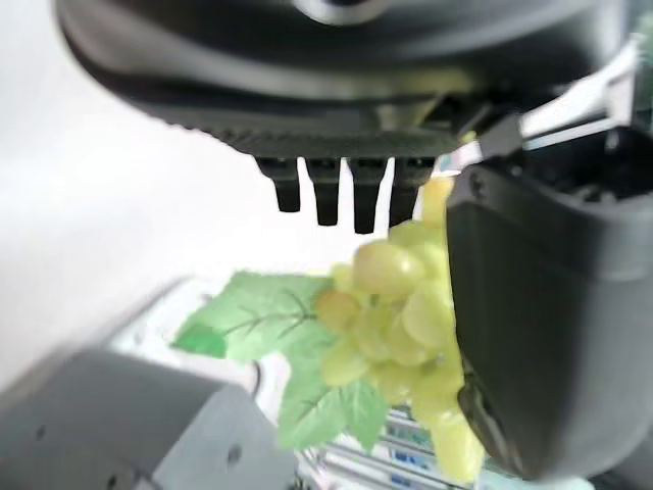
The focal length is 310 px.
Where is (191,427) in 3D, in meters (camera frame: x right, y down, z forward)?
(-0.185, 0.212, 0.382)

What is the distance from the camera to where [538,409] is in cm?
7.0

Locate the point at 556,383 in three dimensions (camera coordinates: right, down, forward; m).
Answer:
(0.044, 0.027, 0.065)

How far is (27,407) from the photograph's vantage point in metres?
0.482

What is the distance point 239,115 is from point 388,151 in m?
0.032

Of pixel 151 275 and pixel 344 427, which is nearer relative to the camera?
pixel 344 427

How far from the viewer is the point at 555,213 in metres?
0.052

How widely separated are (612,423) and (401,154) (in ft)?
0.260

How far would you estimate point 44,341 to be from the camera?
546mm

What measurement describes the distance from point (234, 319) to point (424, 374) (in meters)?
0.086

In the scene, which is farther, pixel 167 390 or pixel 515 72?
pixel 167 390

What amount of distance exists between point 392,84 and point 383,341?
95 millimetres

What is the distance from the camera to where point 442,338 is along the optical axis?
0.349ft

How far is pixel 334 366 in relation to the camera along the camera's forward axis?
0.477ft

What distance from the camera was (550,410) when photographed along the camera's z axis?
0.068 meters

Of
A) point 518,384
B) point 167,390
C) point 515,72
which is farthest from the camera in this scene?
point 167,390

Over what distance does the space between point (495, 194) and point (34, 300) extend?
2.427 ft

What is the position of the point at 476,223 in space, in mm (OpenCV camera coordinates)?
(29, -7, 66)

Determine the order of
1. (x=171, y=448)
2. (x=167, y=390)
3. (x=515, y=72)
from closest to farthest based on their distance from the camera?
(x=515, y=72) < (x=171, y=448) < (x=167, y=390)

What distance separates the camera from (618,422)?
0.073 metres

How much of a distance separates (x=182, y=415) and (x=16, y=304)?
378mm

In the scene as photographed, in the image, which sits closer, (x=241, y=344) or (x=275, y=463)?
(x=241, y=344)

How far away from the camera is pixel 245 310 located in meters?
0.142
